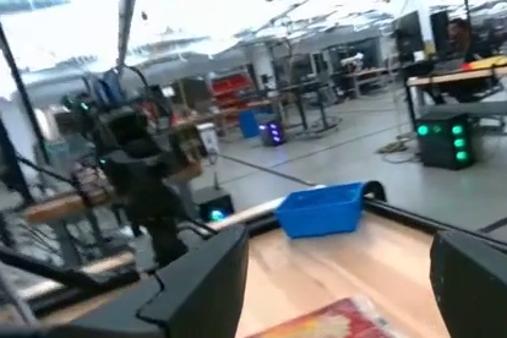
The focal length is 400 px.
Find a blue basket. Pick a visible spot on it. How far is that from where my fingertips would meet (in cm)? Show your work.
Where the fingertips would meet: at (342, 241), depth ≈ 10.9 cm
Blue basket: at (319, 212), depth ≈ 69.7 cm
Forward = object depth − fingertip depth = 69.7 − 10.9 = 58.8 cm
Right of the fingertips ≈ 1.5 cm
Down from the fingertips ≈ 4.8 cm
Distance = √(forward² + right² + down²) = √(58.8² + 1.5² + 4.8²) = 59.0 cm
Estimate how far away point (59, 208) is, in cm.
177.6
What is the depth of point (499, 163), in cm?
346.6
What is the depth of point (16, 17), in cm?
405.5
